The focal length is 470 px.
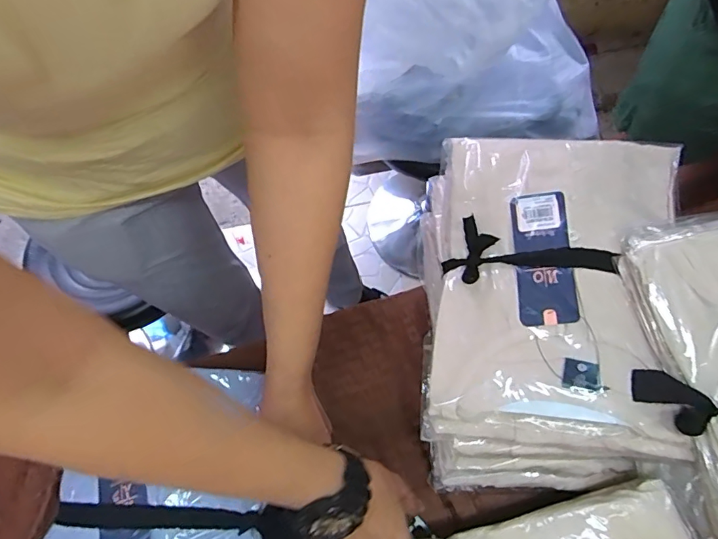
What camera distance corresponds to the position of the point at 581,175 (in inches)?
16.37

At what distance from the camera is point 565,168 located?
0.418 m

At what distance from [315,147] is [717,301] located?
0.316 metres

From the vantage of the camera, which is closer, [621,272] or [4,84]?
[4,84]

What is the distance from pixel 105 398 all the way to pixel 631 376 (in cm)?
35.8

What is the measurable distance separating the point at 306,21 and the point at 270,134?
85mm

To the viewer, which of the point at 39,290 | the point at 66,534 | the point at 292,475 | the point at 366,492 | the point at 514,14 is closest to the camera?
the point at 39,290

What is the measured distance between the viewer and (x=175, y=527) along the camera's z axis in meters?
0.429

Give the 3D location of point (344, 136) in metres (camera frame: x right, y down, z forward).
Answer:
(-0.009, -0.095, 0.337)

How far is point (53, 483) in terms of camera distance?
0.528 meters

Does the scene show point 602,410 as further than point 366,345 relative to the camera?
No

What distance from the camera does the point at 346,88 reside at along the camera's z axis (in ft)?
1.041

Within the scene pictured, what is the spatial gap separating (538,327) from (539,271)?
0.160ft

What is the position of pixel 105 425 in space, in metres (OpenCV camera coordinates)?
(-0.131, 0.080, 0.251)

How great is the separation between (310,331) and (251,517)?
195 mm

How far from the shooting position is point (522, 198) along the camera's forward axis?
1.381 ft

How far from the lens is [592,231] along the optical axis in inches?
15.35

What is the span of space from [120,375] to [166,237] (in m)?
0.336

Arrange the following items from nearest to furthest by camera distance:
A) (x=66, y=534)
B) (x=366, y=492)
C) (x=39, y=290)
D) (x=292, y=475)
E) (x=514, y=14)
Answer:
(x=39, y=290), (x=292, y=475), (x=366, y=492), (x=66, y=534), (x=514, y=14)

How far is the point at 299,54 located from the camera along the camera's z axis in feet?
0.907

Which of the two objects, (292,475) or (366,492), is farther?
(366,492)

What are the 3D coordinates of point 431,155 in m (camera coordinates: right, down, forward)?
(0.132, -0.207, 0.848)

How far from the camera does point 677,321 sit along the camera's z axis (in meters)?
0.350
